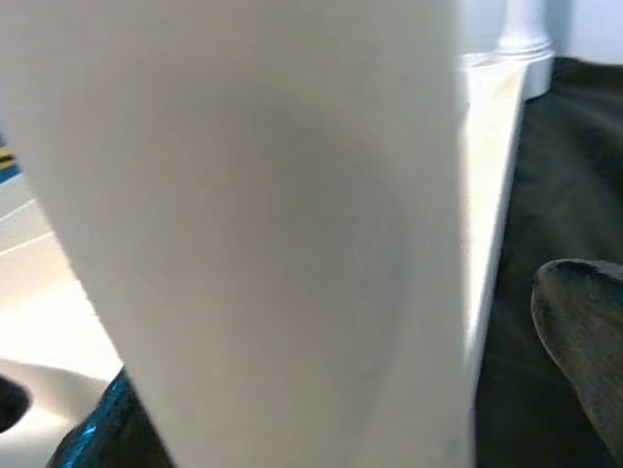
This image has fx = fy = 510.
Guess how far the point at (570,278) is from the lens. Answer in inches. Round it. 3 in
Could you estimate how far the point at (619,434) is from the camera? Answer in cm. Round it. 7 cm
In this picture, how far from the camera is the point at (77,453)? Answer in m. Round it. 0.06 m
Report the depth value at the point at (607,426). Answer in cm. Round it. 7 cm
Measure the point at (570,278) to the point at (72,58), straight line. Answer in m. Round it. 0.08 m
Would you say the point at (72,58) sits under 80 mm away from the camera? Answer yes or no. yes
